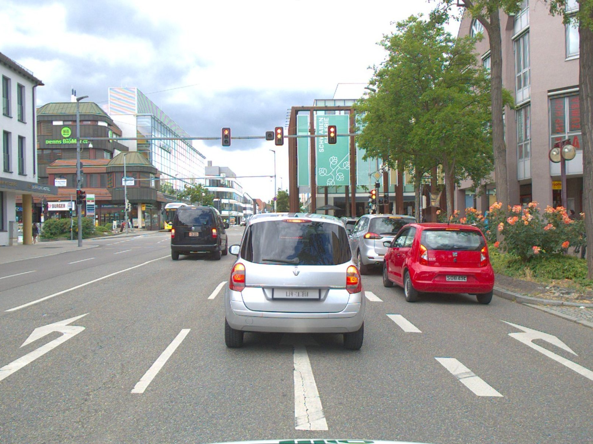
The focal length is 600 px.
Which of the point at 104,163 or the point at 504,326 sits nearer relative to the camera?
the point at 504,326

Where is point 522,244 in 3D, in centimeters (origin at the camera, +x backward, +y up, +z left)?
(-1462, -53, -552)

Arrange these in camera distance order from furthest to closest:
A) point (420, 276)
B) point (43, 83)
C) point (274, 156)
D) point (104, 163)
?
point (104, 163)
point (274, 156)
point (43, 83)
point (420, 276)

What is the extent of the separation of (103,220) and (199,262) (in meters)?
59.9

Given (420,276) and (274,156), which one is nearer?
(420,276)

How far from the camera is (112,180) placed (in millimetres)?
72429

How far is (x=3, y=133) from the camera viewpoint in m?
35.4

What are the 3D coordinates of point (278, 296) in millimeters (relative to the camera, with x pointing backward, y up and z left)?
(-6732, -796, 202)

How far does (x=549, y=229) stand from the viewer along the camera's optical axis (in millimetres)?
14236

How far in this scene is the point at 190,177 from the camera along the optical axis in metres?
64.9

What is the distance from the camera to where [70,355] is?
21.6ft

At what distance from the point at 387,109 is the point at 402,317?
15.6 m

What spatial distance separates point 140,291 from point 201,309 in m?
2.67

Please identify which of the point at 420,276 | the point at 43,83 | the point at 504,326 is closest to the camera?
the point at 504,326

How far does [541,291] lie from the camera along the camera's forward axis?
11640 mm

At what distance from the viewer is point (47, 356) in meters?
6.57

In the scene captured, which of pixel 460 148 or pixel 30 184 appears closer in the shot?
pixel 460 148

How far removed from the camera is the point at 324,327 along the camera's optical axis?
262 inches

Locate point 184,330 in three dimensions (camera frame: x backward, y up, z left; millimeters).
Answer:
(-8109, -1399, 1522)

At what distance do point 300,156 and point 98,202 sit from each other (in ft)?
86.2

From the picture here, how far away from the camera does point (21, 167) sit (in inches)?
1510

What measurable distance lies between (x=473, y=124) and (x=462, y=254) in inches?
428

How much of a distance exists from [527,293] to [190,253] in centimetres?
1272
